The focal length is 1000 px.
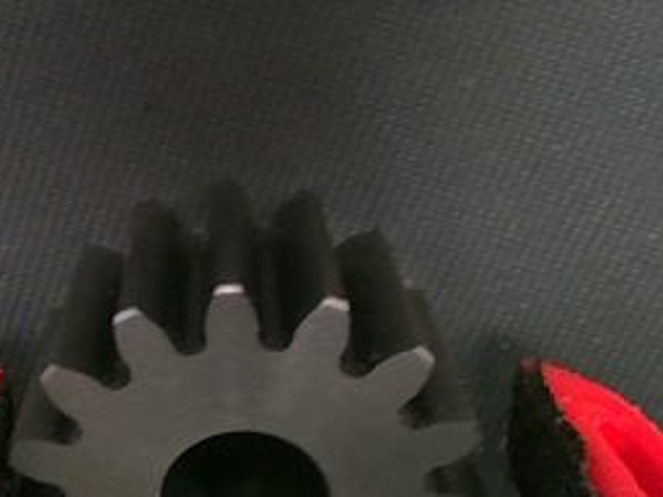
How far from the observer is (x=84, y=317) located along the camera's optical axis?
3.56 inches

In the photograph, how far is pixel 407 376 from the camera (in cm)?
8.2

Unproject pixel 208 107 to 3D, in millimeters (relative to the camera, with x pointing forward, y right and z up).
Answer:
(102, -13, 15)

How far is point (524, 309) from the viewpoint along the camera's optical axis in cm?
11.6

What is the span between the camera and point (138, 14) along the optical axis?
3.85 inches

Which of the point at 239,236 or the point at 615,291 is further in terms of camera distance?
the point at 615,291

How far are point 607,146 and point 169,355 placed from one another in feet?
0.178

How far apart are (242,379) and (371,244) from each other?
0.093 feet

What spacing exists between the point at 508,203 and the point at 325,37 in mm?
27

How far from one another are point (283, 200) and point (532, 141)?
0.027m

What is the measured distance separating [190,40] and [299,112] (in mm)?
14

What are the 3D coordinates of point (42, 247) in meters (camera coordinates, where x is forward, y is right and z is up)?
(0.106, -0.031, 0.000)

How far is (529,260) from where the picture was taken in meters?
0.113

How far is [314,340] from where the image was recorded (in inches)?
3.16

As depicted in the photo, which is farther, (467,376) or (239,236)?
(467,376)

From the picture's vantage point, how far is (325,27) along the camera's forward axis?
0.329ft

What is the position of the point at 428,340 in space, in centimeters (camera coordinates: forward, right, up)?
(8.4, 0.8, -0.7)

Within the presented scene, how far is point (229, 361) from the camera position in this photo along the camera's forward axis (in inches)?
3.17

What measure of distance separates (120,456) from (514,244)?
50mm

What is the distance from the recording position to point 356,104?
104mm
